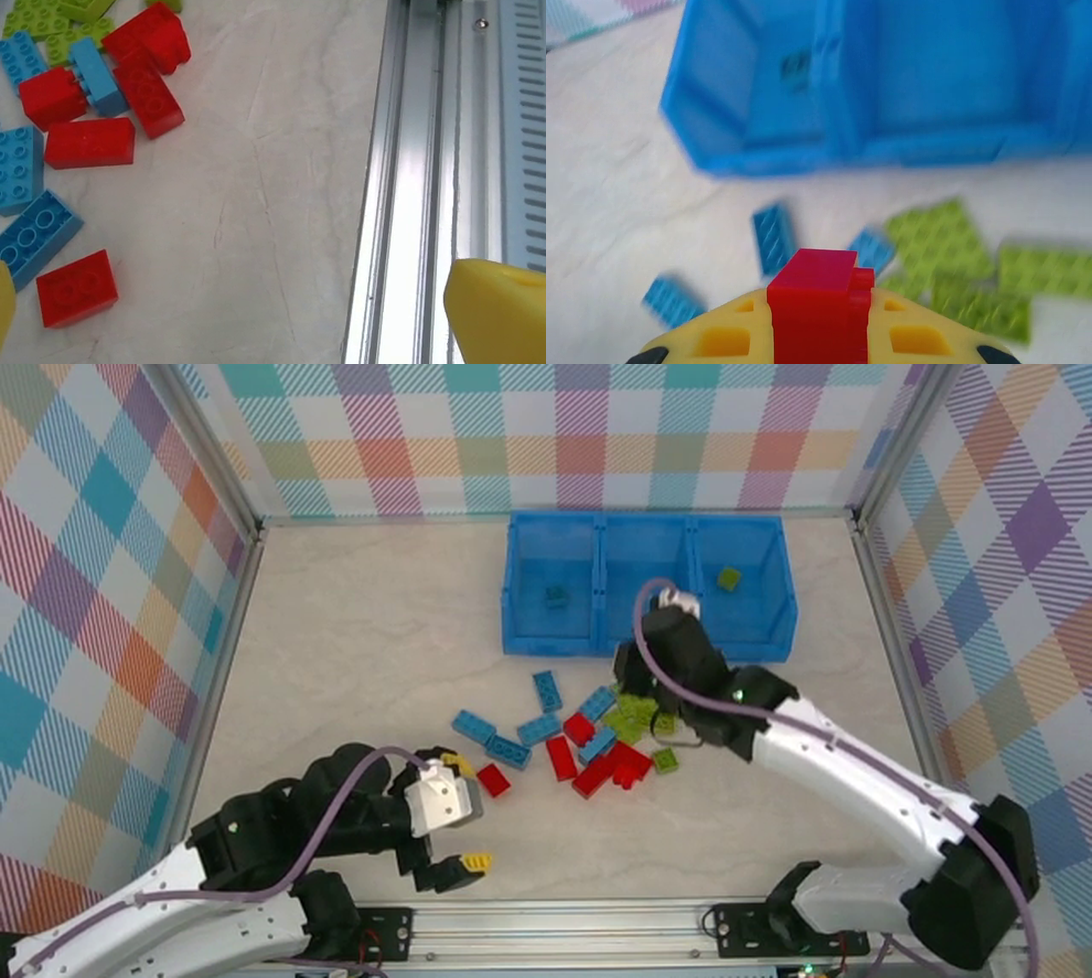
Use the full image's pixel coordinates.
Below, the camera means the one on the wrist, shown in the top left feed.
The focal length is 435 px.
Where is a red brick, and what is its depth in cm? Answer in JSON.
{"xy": [77, 287], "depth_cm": 27.1}
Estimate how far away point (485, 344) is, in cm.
8.0
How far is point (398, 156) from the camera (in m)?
0.315
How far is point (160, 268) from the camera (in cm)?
29.3
